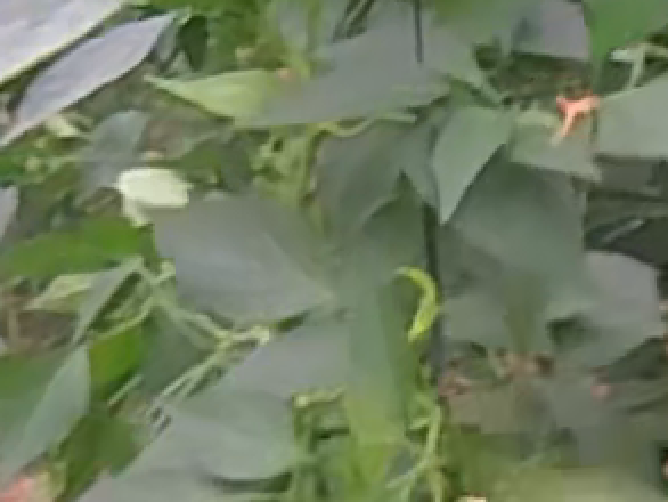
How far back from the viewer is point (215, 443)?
1.324 ft

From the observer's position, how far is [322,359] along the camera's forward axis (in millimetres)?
404

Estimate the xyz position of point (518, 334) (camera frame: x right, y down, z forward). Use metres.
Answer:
(0.062, 0.028, 0.486)

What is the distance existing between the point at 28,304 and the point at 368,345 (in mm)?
487

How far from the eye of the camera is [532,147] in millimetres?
396

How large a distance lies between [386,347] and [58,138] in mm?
599

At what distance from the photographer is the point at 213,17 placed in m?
0.600

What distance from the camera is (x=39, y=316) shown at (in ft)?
2.756

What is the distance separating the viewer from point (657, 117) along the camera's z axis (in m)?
0.372

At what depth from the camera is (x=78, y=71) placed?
0.666m

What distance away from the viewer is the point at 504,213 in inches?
15.68

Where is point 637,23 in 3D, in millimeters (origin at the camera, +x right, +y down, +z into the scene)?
(90, -68, 428)

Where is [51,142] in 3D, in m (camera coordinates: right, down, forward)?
(-0.193, -0.074, 0.945)

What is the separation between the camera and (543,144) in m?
0.394
